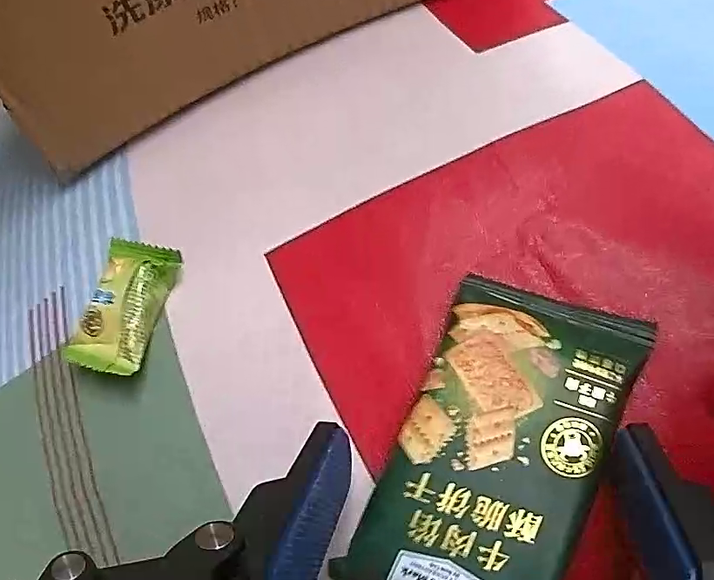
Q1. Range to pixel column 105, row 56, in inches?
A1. 6.7 inches

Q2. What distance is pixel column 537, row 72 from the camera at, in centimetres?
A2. 18.0 centimetres

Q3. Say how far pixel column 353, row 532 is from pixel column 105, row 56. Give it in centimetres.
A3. 17.7 centimetres

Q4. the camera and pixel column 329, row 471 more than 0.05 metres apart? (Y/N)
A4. Y

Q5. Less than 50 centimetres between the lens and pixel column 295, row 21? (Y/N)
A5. Y

